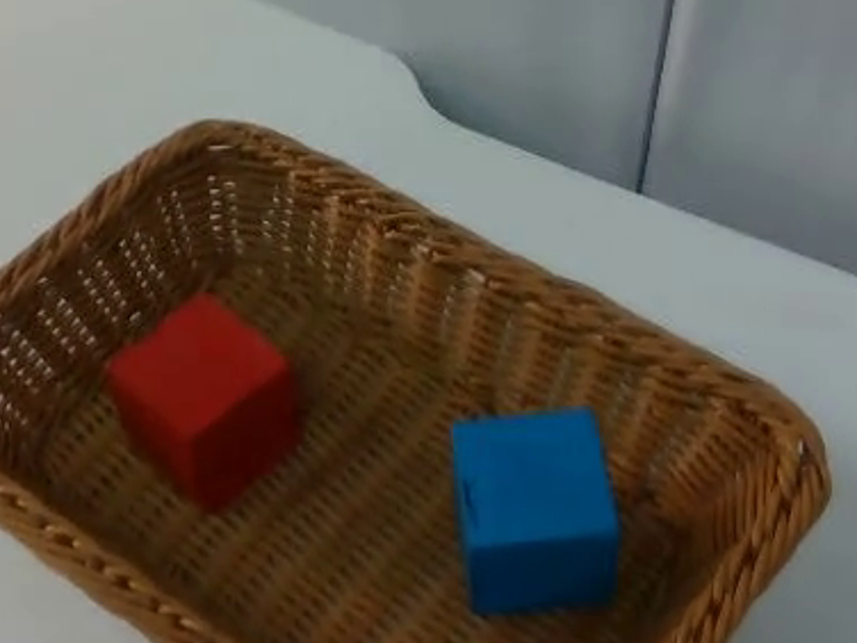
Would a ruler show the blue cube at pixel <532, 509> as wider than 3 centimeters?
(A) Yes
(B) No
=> (A) Yes
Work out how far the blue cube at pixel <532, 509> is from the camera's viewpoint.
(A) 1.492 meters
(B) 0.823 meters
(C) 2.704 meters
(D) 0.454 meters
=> (D) 0.454 meters
